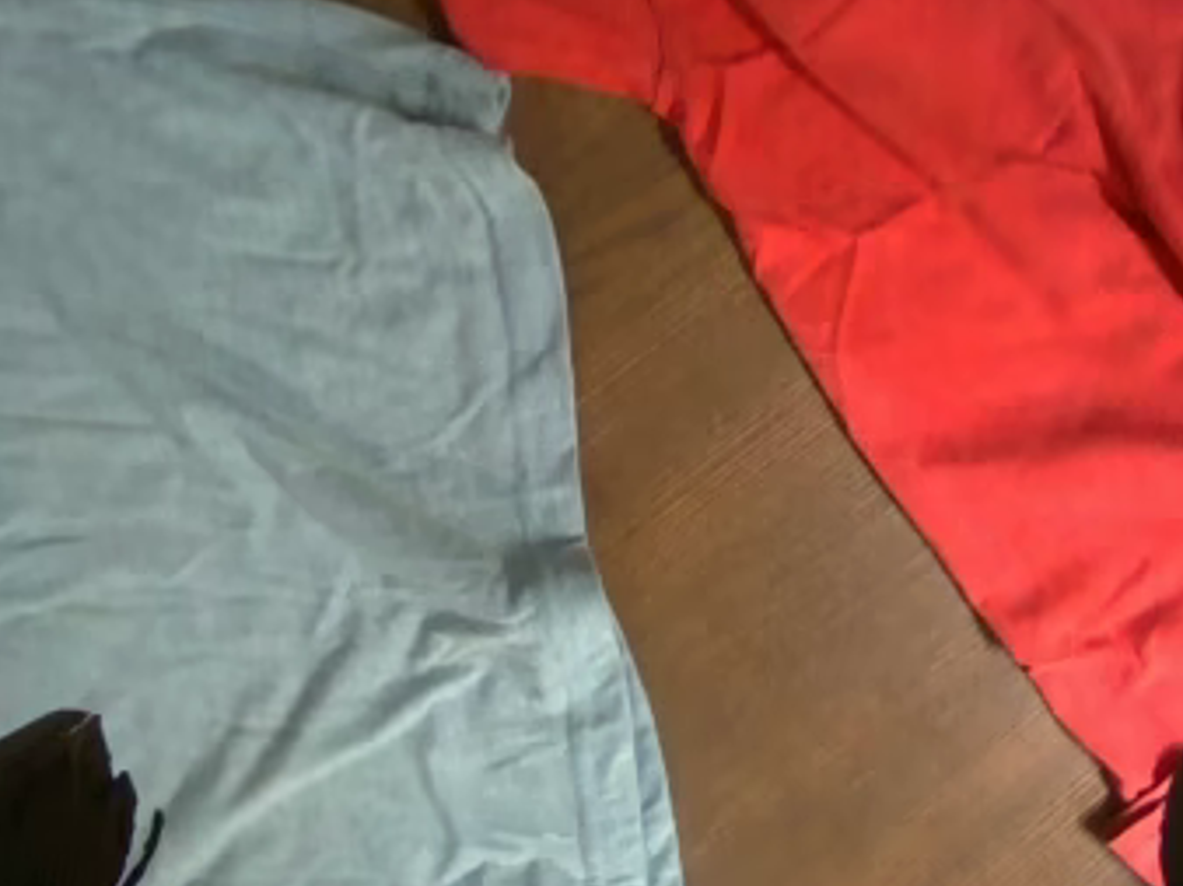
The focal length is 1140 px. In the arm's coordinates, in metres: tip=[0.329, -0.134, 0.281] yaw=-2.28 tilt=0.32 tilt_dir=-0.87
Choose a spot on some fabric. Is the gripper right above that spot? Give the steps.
Fabric: at (57, 383)
Where the gripper would land: (601, 366)
Offset right in the picture ≈ -0.178 m
Offset up in the picture ≈ -0.006 m
Picture right, in the arm's axes = (cos(yaw), sin(yaw)) = (cos(-2.28), sin(-2.28)) = (-0.651, -0.759)
Picture up, in the arm's axes = (-sin(yaw), cos(yaw)) = (0.759, -0.651)
Move = offset right × picture right + offset up × picture up = -0.178 × (-0.651, -0.759) + (-0.006) × (0.759, -0.651) = (0.111, 0.139) m
Target = tip + move = (0.329, -0.134) + (0.111, 0.139) = (0.440, 0.005) m
Length of the move = √(0.111² + 0.139²) = 0.178 m
Lined up (within 0.02 m)? 0.178 ≥ 0.02, so no
